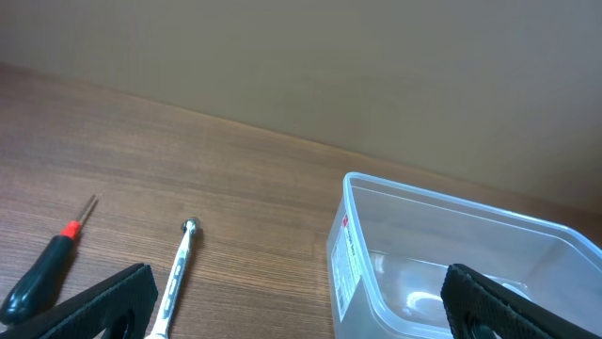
Operator: Is the screwdriver seen at (x=30, y=296) at a distance of at most 0.5 m from the gripper's fingertips, in a straight line? True or false?
Robot: True.
Operator: Which direction, right or left, would a robot push the screwdriver seen at (x=30, y=296) to get it to the container seen at (x=408, y=230)?
Robot: right
Operator: Which direction in the image, down or up, should the wrench seen at (x=191, y=224) be moved toward the screwdriver seen at (x=30, y=296)?
Robot: down
Operator: The container seen at (x=408, y=230) is the goal; which way does the screwdriver seen at (x=30, y=296) move relative to the camera: farther or closer?
Robot: farther
Operator: If the wrench seen at (x=191, y=224) stays put, does the gripper need to shift left to align with it? True or false?
Robot: True.
Operator: to bring the screwdriver seen at (x=30, y=296) to the wrench seen at (x=191, y=224), closer to camera or farther from camera?
Robot: farther
Operator: In this photo, would you say the container seen at (x=408, y=230) is down or up from the screwdriver seen at (x=30, y=296)?
Robot: up
